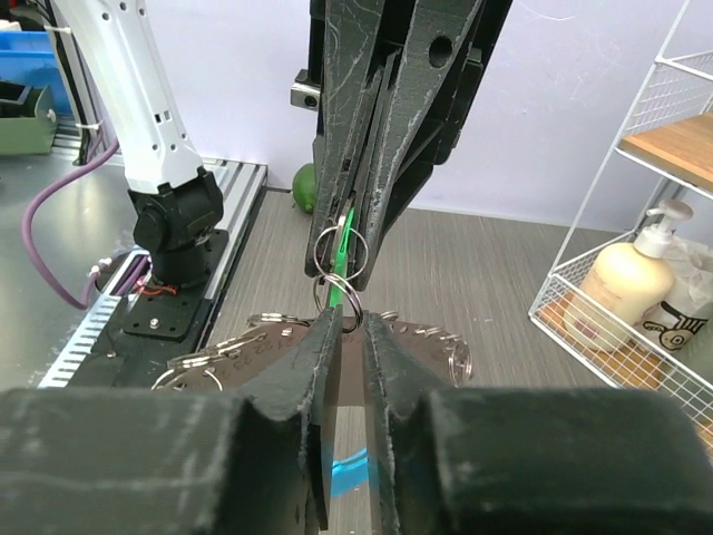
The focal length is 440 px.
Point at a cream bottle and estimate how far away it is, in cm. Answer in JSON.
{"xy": [630, 278], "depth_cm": 45.6}
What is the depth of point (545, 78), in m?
0.665
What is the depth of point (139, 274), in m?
0.548
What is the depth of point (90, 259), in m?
0.559
